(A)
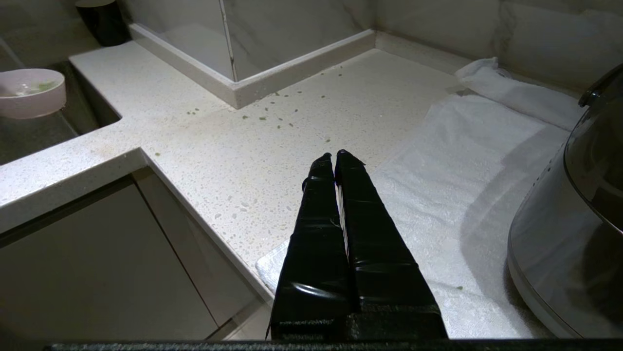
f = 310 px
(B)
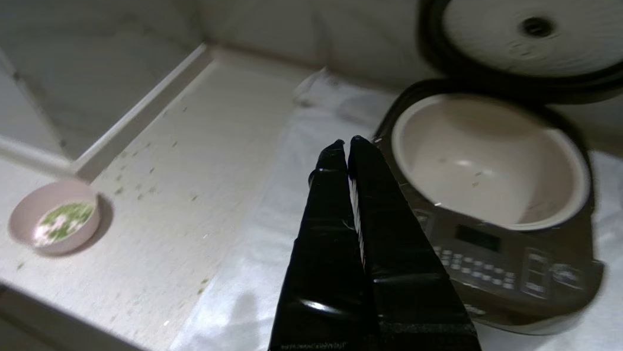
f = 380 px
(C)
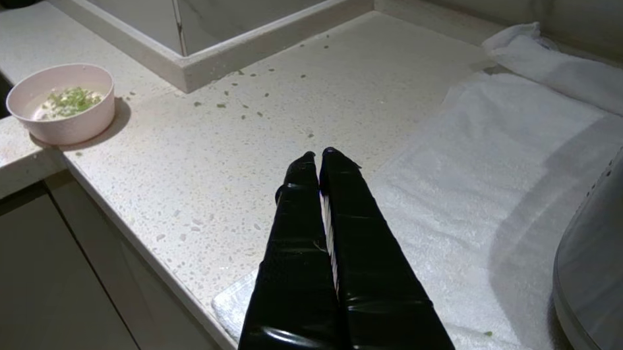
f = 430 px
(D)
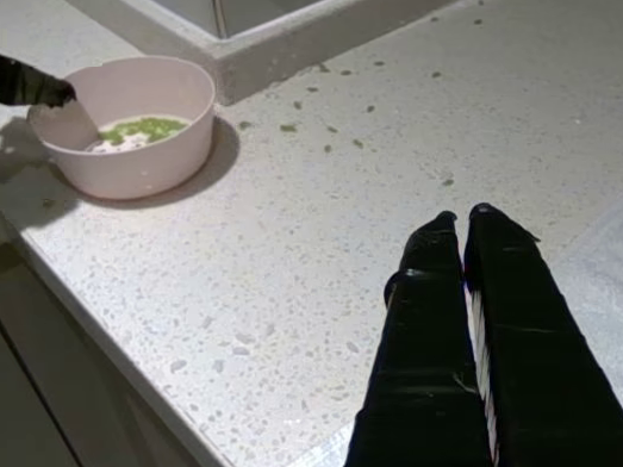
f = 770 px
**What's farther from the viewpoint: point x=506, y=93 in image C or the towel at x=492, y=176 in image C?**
It's point x=506, y=93 in image C.

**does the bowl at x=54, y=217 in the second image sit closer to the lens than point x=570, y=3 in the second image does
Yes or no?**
no

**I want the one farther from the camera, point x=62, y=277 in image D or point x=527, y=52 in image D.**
Farther: point x=527, y=52 in image D

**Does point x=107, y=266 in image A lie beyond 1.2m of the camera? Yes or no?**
no

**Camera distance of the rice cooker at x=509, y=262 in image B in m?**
It's about 0.378m away.

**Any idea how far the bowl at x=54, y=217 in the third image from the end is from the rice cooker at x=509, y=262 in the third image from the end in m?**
That's roughly 0.649m.

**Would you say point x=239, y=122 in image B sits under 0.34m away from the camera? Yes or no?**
no

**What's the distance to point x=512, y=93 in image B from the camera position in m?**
The camera is 0.590m from point x=512, y=93 in image B.

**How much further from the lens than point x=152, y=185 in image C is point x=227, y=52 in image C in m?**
That's about 0.153m.

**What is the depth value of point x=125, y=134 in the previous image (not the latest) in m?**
The depth is 0.508m.

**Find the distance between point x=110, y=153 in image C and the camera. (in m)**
Close to 0.483m.

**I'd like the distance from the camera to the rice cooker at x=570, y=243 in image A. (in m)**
I'd estimate 0.233m.

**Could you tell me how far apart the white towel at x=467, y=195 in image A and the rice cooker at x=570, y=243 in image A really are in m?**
About 0.181m, straight-line.

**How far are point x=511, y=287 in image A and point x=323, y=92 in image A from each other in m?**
Estimated: 0.446m.

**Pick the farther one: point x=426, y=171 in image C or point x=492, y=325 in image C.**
That's point x=426, y=171 in image C.

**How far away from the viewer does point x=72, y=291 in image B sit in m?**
It's roughly 0.544m from the lens.

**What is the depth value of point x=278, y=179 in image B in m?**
0.661m from the camera.

